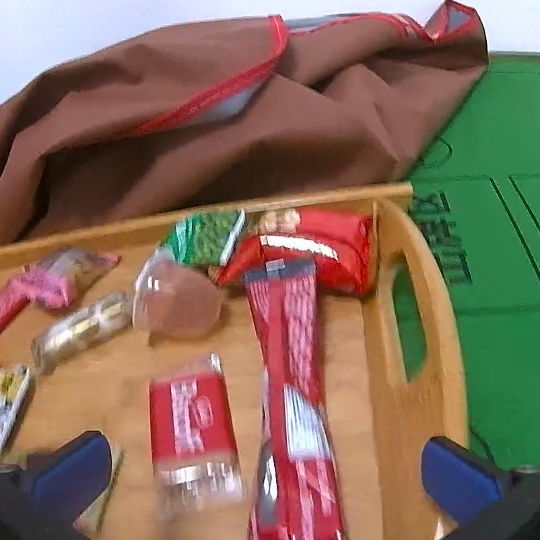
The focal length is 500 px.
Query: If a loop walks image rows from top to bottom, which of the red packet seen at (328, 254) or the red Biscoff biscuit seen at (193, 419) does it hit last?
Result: The red Biscoff biscuit
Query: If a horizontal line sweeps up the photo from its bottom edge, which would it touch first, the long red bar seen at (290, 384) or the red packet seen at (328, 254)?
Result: The long red bar
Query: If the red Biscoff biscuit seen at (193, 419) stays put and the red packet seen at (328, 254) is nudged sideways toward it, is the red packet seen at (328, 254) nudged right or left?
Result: Left
